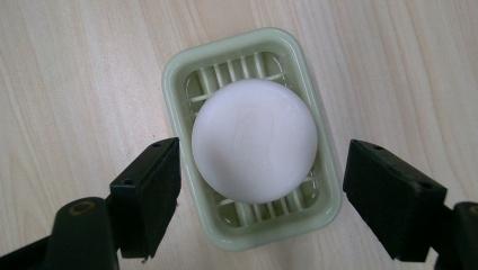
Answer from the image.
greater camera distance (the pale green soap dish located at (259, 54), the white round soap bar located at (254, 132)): The pale green soap dish
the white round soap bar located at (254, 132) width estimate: 0.062 m
